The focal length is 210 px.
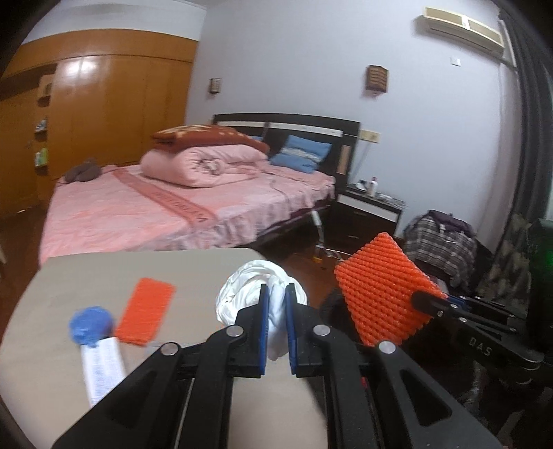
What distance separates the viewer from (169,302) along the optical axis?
0.297 metres

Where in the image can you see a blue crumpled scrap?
(92,325)

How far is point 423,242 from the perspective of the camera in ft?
4.082

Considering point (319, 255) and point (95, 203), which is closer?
point (95, 203)

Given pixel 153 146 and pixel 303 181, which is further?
pixel 303 181

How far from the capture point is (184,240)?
0.717 m

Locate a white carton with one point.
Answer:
[102, 370]

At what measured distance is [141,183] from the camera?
1.063 m

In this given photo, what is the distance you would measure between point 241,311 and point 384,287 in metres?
0.175

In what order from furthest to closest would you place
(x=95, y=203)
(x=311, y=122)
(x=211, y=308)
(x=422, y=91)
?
1. (x=311, y=122)
2. (x=422, y=91)
3. (x=95, y=203)
4. (x=211, y=308)

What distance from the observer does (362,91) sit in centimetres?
141.3

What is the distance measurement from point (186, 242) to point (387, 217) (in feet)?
4.037

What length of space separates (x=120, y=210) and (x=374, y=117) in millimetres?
1866

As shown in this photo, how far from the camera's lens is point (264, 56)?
1791mm

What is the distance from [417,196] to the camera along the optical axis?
143.4 centimetres

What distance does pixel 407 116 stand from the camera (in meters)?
1.278

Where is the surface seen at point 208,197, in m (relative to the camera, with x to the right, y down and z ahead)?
(-0.322, -0.179, 0.960)

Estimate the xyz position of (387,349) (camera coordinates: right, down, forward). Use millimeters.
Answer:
(41, 42, 61)

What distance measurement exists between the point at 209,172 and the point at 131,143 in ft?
7.687
